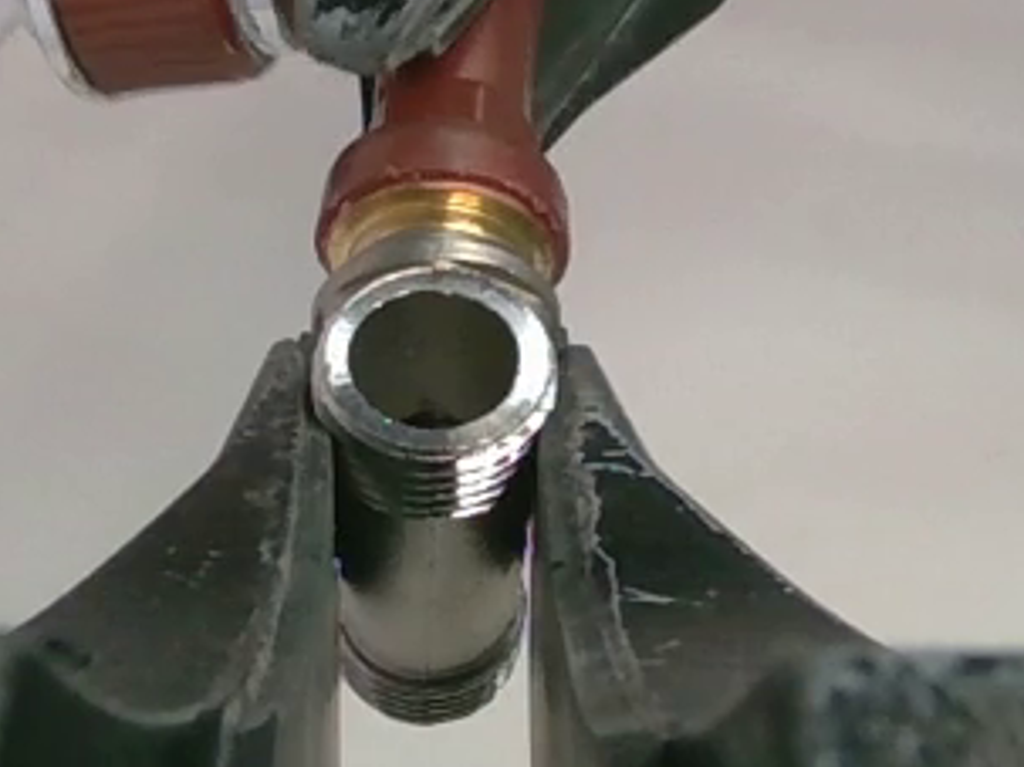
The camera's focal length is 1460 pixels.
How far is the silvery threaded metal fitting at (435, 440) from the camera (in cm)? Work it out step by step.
Physical size ≈ 5.2 cm
Edge pixels: (435, 190), (435, 721)
Size in pixels = 721 - 190 = 531 px
Distance from the camera = focal length · physical size / size in pixels = 1460 · 5.2 / 531 = 14.3 cm
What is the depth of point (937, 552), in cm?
45.0
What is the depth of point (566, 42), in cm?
19.2
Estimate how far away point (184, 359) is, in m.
0.591
